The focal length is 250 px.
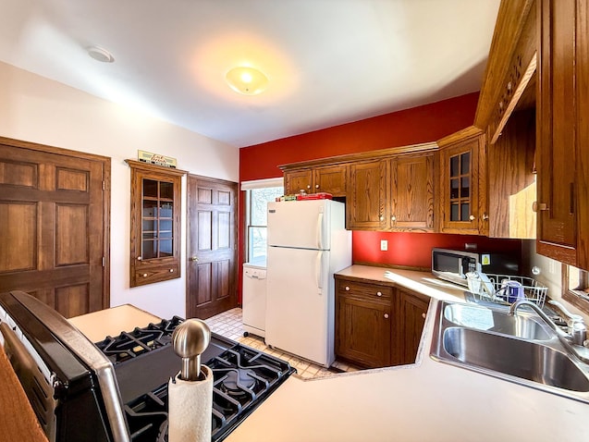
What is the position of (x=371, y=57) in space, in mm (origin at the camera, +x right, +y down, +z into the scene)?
(568, -1207, 1823)

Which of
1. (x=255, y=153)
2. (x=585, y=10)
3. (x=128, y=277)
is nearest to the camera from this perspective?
(x=585, y=10)

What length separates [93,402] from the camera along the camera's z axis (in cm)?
41

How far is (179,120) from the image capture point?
3.01 m

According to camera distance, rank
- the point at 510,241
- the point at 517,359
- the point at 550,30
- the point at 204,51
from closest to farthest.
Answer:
the point at 550,30, the point at 517,359, the point at 204,51, the point at 510,241

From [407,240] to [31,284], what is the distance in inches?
139

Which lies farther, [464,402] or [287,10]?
[287,10]

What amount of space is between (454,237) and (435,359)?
70.1 inches

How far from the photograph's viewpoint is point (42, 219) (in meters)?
2.13

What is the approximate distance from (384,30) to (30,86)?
111 inches

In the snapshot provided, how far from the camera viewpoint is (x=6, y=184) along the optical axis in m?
1.96

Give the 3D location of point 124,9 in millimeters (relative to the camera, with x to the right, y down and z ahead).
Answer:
(-983, -1222, 1423)

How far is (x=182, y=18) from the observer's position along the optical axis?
148 cm

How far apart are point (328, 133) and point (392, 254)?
67.6 inches

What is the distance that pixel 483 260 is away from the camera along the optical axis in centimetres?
199

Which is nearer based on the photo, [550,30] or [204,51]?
[550,30]

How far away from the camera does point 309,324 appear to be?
2.46 metres

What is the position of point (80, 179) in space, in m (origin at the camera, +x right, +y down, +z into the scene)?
(-2.05, -0.40, 2.36)

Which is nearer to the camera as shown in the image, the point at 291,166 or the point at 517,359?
the point at 517,359

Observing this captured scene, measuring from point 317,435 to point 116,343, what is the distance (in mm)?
905

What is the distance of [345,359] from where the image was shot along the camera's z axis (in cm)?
249

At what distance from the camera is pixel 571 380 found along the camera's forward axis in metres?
1.01

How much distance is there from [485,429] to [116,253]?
308 cm
